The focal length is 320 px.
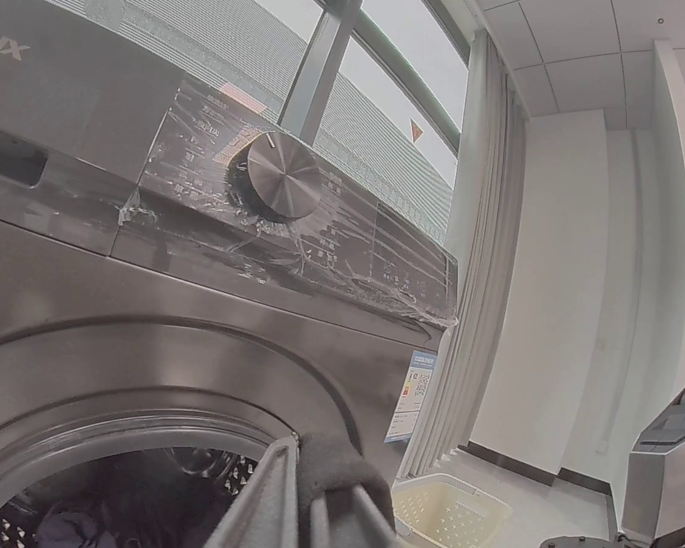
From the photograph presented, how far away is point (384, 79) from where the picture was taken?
55.85 inches

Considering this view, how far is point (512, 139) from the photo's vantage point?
2.200 meters

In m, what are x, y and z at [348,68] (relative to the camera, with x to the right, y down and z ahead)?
(0.046, -0.885, 1.233)

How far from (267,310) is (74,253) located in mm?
121

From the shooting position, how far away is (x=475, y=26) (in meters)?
1.825

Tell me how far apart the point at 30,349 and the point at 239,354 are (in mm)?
127

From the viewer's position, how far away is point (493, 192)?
1899 mm

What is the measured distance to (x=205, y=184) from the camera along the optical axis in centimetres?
16.3

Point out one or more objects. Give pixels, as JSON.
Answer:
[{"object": "dark garment", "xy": [337, 468]}]

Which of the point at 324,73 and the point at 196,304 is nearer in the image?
the point at 196,304

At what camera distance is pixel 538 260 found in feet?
7.488

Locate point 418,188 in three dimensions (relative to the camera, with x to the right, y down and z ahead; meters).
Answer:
(0.419, -0.463, 1.698)

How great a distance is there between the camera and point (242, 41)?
0.923m

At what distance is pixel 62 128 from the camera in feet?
0.344

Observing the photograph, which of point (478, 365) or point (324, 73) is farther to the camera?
point (478, 365)

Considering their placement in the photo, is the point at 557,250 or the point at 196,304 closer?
the point at 196,304

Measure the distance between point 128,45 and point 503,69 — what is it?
2813 millimetres

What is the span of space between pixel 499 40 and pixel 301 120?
6.361 feet
